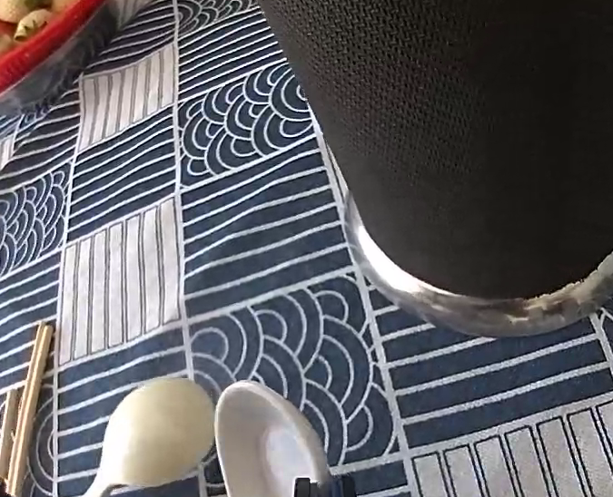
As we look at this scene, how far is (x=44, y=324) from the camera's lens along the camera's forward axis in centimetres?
25.7

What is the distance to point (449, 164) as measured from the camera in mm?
130

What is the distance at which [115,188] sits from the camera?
29.4cm

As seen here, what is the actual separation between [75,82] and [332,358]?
11.54 inches

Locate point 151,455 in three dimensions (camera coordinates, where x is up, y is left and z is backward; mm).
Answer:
(-72, 56, -182)

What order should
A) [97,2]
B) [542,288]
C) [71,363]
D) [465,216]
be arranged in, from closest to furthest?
[465,216] < [542,288] < [71,363] < [97,2]

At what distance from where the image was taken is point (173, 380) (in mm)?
204

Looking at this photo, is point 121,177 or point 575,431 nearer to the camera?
point 575,431

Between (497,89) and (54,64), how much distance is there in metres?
0.344

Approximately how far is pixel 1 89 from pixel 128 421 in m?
0.275

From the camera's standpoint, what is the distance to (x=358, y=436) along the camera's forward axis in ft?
0.575

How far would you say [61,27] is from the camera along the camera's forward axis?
328mm

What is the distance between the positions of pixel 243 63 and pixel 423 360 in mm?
212

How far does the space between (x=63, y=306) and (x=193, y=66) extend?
16.8 cm

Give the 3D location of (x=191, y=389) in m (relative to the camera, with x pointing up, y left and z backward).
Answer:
(-0.052, 0.043, -0.201)

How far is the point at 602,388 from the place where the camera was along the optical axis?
0.514ft

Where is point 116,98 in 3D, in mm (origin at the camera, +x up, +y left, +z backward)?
(104, 124, -350)

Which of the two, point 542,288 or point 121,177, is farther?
point 121,177

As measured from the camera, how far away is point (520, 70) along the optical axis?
10.1 centimetres

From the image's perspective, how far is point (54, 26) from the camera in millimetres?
324

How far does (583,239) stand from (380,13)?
0.096 m

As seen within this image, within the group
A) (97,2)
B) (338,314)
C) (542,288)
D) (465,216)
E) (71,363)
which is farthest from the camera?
(97,2)

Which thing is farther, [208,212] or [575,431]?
[208,212]
